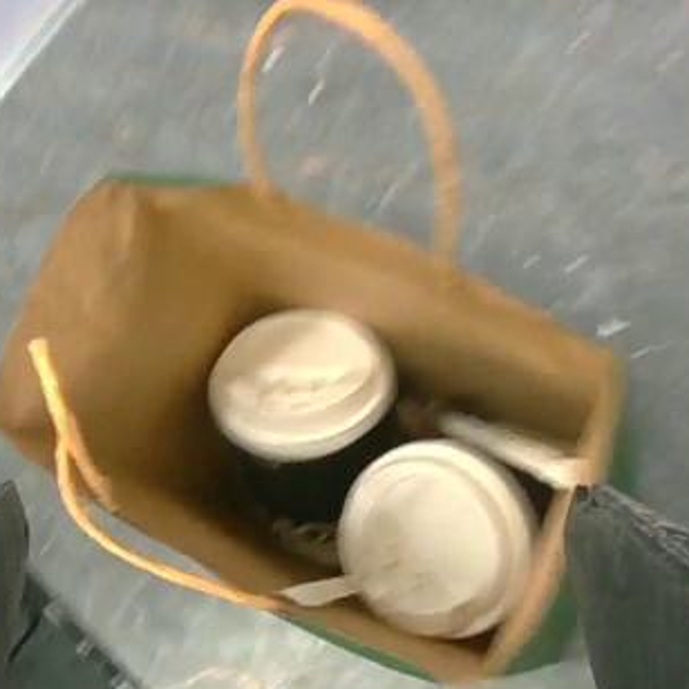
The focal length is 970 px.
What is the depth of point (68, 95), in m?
0.754
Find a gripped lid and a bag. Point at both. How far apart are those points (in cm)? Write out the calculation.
Gripped lid: pixel (305, 370), depth ≈ 47.9 cm
Bag: pixel (180, 260), depth ≈ 43.5 cm
Difference across the image ≈ 7.4 cm
Depth difference = 47.9 - 43.5 = 4.4 cm
Total distance = √(difference across the image² + depth difference²) = √(7.4² + 4.4²) = 8.6 cm
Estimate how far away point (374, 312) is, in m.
0.463
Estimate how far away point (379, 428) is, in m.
0.487
